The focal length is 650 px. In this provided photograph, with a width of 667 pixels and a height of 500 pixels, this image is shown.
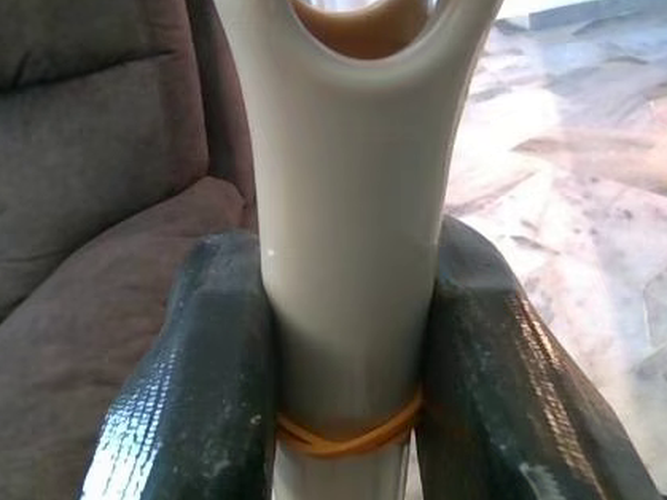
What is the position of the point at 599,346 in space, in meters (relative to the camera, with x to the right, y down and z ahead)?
(0.471, 0.170, 1.197)

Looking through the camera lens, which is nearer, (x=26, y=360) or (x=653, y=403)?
(x=26, y=360)

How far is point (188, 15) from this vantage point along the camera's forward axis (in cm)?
86.9

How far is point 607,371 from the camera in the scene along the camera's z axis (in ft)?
3.756

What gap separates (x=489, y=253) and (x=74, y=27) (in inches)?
32.64

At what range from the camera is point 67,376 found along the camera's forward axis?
58.2cm

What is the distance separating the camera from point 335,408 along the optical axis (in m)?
0.080

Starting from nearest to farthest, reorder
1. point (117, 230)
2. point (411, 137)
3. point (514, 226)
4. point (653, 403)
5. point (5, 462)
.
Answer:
point (411, 137)
point (5, 462)
point (117, 230)
point (653, 403)
point (514, 226)

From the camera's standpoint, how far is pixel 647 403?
3.524 ft

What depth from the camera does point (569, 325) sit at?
125.4cm

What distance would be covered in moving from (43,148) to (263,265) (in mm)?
835

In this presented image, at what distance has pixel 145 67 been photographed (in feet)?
2.651

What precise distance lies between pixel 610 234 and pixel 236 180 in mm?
915

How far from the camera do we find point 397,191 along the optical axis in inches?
2.55

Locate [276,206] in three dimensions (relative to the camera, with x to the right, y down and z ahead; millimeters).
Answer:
(-6, -5, 69)

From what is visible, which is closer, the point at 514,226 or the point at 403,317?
the point at 403,317

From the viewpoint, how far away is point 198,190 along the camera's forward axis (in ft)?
2.819

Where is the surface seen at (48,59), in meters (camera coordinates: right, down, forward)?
(-0.364, -0.243, 0.796)

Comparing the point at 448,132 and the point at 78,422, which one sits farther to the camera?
the point at 78,422

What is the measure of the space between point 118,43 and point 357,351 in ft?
2.684

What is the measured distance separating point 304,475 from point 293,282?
0.104 feet

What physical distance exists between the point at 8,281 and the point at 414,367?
0.899 m

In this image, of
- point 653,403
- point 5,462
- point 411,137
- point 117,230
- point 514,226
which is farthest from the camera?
point 514,226
